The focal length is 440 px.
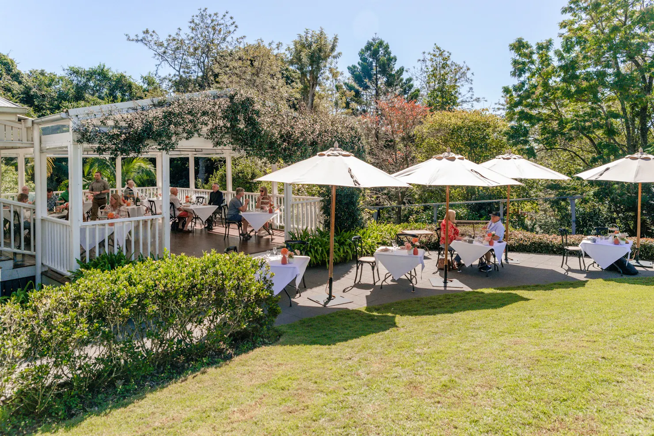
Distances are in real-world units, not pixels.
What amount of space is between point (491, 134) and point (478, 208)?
2.82 meters

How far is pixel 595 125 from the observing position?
13.7 meters

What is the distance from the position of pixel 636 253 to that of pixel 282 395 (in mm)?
8693

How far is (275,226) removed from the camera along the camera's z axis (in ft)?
42.3

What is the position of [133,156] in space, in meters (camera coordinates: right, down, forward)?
(-3.56, -1.13, 8.01)

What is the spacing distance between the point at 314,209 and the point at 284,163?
4.53 feet

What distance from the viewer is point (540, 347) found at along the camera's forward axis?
4414mm

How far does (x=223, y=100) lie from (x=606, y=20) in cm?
1288

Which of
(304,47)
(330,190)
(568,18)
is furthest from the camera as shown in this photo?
(304,47)

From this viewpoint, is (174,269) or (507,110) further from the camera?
(507,110)

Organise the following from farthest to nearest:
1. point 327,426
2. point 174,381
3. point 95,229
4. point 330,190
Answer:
1. point 330,190
2. point 95,229
3. point 174,381
4. point 327,426

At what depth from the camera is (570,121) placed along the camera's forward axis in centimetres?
1399

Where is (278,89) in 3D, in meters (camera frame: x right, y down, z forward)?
(-2.12, -5.55, 18.91)

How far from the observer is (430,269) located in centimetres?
913

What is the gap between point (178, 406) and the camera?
12.0 feet

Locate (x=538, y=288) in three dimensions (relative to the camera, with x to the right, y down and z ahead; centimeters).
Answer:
(354, 119, 733)

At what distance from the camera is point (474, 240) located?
27.7ft

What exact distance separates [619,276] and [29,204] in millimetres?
11049

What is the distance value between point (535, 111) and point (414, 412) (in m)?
14.6

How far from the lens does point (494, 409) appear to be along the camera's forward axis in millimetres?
3316

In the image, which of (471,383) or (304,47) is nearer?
(471,383)

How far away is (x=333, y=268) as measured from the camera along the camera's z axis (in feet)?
30.5
